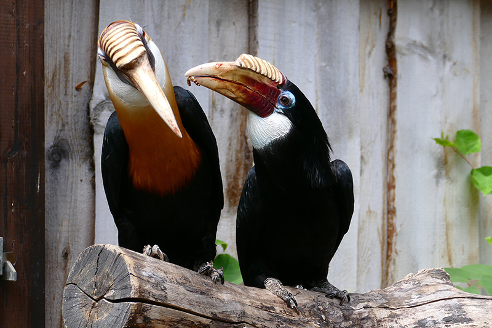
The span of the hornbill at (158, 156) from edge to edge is 8.2 in.
